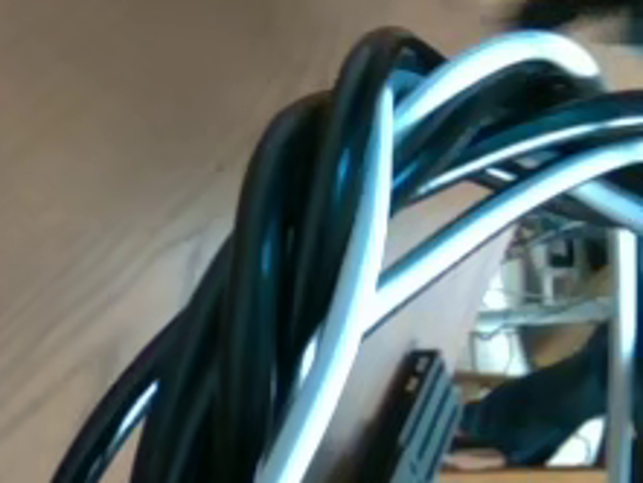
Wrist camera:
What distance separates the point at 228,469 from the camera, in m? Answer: 0.094
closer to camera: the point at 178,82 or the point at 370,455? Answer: point at 178,82
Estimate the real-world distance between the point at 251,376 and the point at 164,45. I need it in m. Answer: 0.406
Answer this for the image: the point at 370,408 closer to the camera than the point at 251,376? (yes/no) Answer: No
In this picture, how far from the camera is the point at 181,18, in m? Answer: 0.498
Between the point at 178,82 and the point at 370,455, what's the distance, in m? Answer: 0.278
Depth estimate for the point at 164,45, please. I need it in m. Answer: 0.479
